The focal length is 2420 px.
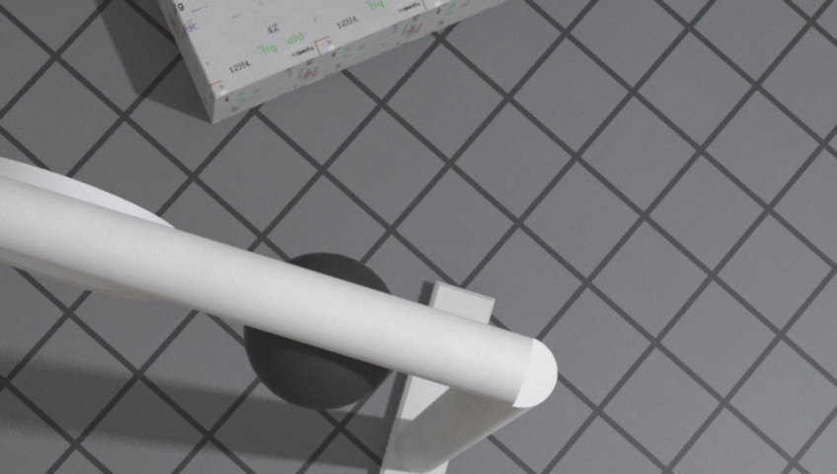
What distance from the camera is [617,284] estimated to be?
1196 millimetres

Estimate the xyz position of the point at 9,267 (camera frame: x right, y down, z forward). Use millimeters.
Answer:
(-197, 14, 1165)

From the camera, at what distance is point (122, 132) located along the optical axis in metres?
1.182

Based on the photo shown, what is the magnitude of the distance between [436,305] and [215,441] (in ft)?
0.409

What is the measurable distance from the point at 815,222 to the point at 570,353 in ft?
0.464

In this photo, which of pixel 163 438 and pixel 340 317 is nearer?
pixel 340 317

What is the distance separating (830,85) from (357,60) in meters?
0.240

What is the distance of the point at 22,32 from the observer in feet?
3.886

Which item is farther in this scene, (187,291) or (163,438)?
(163,438)

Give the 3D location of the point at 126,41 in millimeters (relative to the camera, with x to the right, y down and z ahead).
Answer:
(-143, -96, 1189)

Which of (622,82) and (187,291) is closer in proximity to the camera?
(187,291)

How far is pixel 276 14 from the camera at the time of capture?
3.740 feet

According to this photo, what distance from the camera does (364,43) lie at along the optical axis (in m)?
1.160

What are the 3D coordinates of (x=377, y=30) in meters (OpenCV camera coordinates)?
(-0.019, -0.098, 1.144)

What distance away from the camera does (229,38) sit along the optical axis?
113.6 centimetres

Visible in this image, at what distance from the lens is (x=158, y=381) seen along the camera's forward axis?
116.4 cm

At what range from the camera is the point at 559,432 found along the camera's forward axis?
1180mm

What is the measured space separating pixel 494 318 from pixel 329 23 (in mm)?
167

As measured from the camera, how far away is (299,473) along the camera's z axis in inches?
45.81

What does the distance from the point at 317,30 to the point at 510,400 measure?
35.3cm

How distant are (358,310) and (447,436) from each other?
0.574 ft
